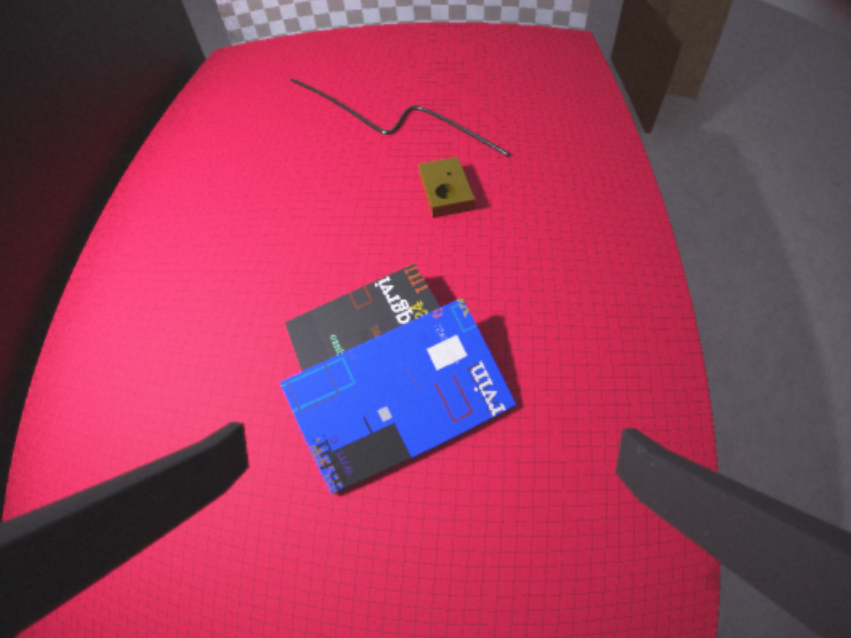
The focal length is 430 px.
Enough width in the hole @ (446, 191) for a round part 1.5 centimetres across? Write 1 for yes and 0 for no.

1

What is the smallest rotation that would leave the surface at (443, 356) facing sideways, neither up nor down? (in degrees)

73

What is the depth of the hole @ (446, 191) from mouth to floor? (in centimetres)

1.1

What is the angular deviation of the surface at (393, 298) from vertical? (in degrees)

90

